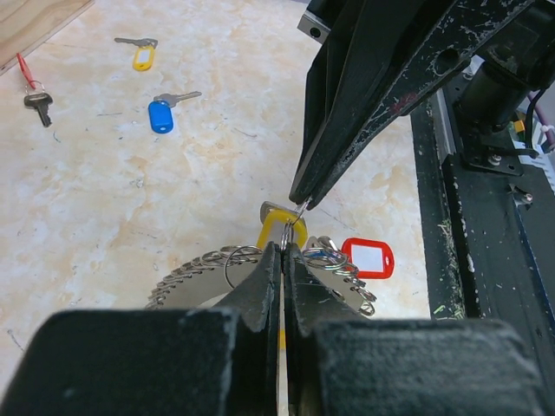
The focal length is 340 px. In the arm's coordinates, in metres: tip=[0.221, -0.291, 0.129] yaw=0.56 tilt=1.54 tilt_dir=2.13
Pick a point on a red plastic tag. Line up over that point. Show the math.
Red plastic tag: at (370, 256)
Spot straight below the gripper: (272, 336)
Gap right in the picture ≈ 0.083 m
Gap up in the picture ≈ 0.071 m
Picture right, in the arm's axes = (cos(yaw), sin(yaw)) = (cos(0.56), sin(0.56)) = (0.847, 0.531)
Picture up, in the arm's axes = (-sin(yaw), cos(yaw)) = (-0.531, 0.847)
Move = gap right * picture right + gap up * picture up = 0.083 * (0.847, 0.531) + 0.071 * (-0.531, 0.847) = (0.033, 0.104) m
Target = tip + move = (0.221, -0.291) + (0.033, 0.104) = (0.254, -0.187) m
Distance to move = sqrt(0.033^2 + 0.104^2) = 0.109 m
Lined up to begin with (within 0.02 m)? 0.109 >= 0.02, so no
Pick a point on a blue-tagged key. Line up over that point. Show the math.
Blue-tagged key: at (159, 108)
Spot straight below the gripper: (272, 336)
Gap right in the picture ≈ -0.126 m
Gap up in the picture ≈ 0.224 m
Picture right, in the arm's axes = (cos(yaw), sin(yaw)) = (cos(0.56), sin(0.56)) = (0.847, 0.531)
Picture up, in the arm's axes = (-sin(yaw), cos(yaw)) = (-0.531, 0.847)
Move = gap right * picture right + gap up * picture up = -0.126 * (0.847, 0.531) + 0.224 * (-0.531, 0.847) = (-0.226, 0.123) m
Target = tip + move = (0.221, -0.291) + (-0.226, 0.123) = (-0.005, -0.168) m
Distance to move = sqrt((-0.226)^2 + 0.123^2) = 0.257 m
Lined up to begin with (within 0.02 m)? 0.257 >= 0.02, so no
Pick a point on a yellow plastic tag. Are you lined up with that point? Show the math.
Yellow plastic tag: at (143, 60)
Spot straight below the gripper: (272, 336)
Gap right in the picture ≈ -0.167 m
Gap up in the picture ≈ 0.318 m
Picture right, in the arm's axes = (cos(yaw), sin(yaw)) = (cos(0.56), sin(0.56)) = (0.847, 0.531)
Picture up, in the arm's axes = (-sin(yaw), cos(yaw)) = (-0.531, 0.847)
Move = gap right * picture right + gap up * picture up = -0.167 * (0.847, 0.531) + 0.318 * (-0.531, 0.847) = (-0.310, 0.181) m
Target = tip + move = (0.221, -0.291) + (-0.310, 0.181) = (-0.089, -0.110) m
Distance to move = sqrt((-0.310)^2 + 0.181^2) = 0.359 m
Lined up (within 0.02 m)? 0.359 >= 0.02, so no
